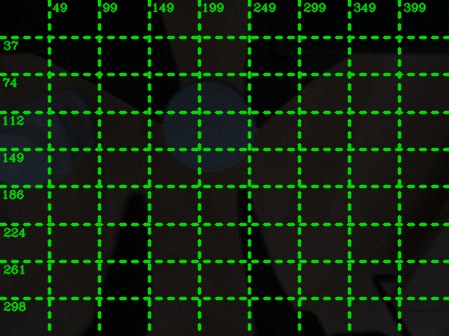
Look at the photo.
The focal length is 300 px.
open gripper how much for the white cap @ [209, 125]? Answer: Approximately 1.0 in.
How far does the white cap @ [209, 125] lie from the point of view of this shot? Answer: Its depth is about 3.3 in.
